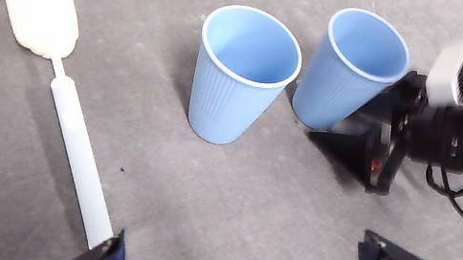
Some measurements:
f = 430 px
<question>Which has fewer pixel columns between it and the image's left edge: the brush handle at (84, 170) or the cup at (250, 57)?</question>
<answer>the brush handle</answer>
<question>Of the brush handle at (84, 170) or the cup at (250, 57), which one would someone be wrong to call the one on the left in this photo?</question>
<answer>the cup</answer>
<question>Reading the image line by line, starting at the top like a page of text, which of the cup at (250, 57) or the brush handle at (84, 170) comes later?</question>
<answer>the brush handle</answer>
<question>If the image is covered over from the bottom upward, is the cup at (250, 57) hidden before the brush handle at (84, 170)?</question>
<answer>no</answer>
